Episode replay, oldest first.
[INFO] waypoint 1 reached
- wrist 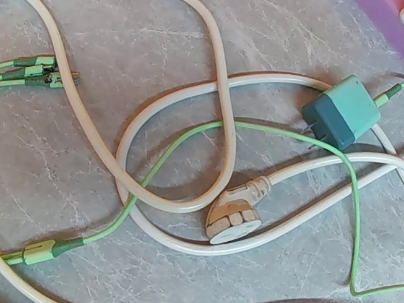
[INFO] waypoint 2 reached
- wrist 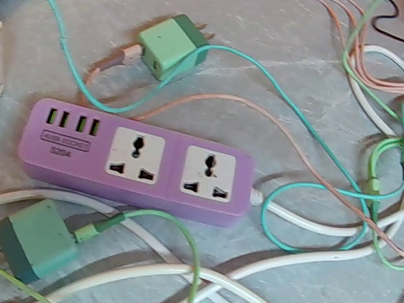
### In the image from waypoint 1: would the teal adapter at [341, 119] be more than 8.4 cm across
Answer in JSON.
{"result": false}

